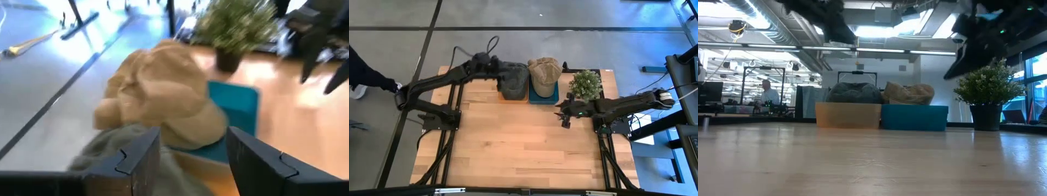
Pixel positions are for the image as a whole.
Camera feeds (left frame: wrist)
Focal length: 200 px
Behind the spot at pixel (244, 182), at a greater camera distance, sits the spot at pixel (51, 167), by 122.7 cm.
In this photo, of the tan hat @ (158, 94) and the spot at pixel (312, 103), the one closer to the camera is the tan hat @ (158, 94).
From the viewpoint of this photo, the spot at pixel (55, 61) is 222.7 cm away.
From the camera's viewpoint, the farther of the spot at pixel (295, 85) and the spot at pixel (166, 167) is the spot at pixel (295, 85).
